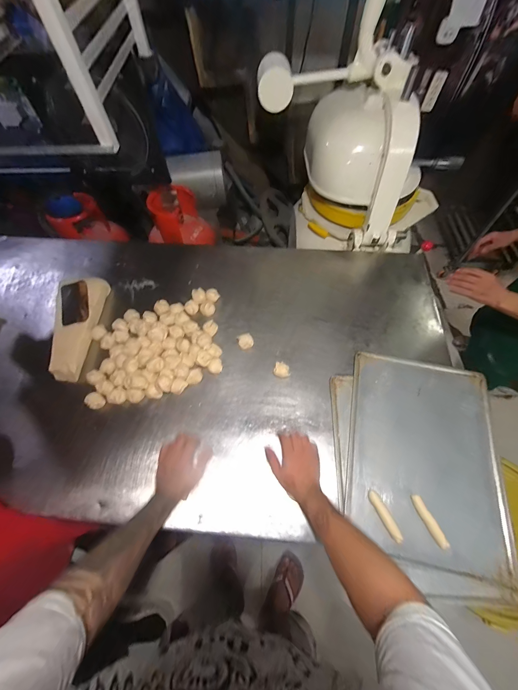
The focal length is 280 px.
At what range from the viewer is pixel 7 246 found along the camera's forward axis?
1028 millimetres

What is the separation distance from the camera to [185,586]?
116.6cm

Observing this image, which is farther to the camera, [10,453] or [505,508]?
[10,453]

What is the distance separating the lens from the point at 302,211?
3.649 feet

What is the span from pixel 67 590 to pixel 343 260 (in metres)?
1.10

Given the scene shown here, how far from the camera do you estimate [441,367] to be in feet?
2.47

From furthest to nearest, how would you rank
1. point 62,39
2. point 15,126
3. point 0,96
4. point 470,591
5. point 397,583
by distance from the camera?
point 15,126, point 0,96, point 470,591, point 62,39, point 397,583

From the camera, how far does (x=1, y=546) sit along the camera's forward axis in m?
0.52

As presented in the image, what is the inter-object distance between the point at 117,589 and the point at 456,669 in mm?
421

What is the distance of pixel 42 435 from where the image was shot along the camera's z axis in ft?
2.49

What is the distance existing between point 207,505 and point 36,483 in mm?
419

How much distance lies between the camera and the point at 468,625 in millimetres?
1131

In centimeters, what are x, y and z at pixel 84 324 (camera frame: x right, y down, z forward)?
(-50.5, -5.9, 79.9)

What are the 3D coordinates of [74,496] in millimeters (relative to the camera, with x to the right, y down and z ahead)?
(-424, 349, 634)

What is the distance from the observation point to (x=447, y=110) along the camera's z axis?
1263mm

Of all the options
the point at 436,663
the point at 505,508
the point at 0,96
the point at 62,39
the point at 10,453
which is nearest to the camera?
the point at 436,663

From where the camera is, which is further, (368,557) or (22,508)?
(22,508)

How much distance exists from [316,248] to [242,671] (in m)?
1.13

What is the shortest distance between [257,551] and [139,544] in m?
0.98

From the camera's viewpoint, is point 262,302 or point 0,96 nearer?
point 262,302

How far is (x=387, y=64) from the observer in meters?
0.71

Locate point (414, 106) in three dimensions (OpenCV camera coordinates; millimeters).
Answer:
(408, -625, 722)

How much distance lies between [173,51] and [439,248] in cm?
193.4
